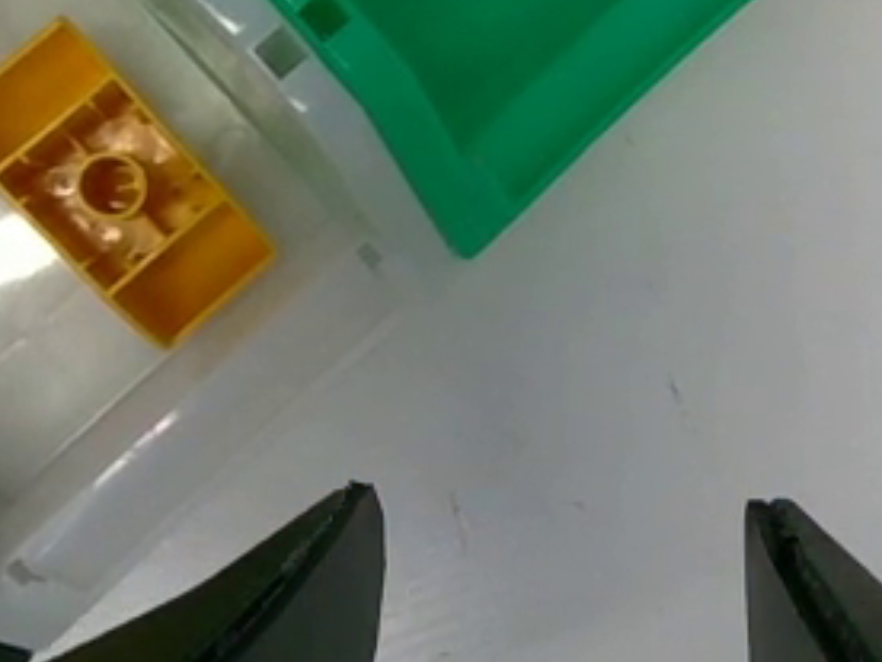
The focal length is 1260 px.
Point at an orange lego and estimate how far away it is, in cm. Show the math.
Pixel: (55, 129)
Edge pixels: (1, 67), (217, 308)
Size in the image = √((217 - 1)² + (308 - 67)²) = 324 px
Physical size ≈ 6.4 cm
Distance = focal length × physical size / size in the image = 1260 × 6.4 / 324 = 24.9 cm
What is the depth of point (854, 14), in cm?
33.0
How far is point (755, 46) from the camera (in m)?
0.323
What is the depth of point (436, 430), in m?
0.311
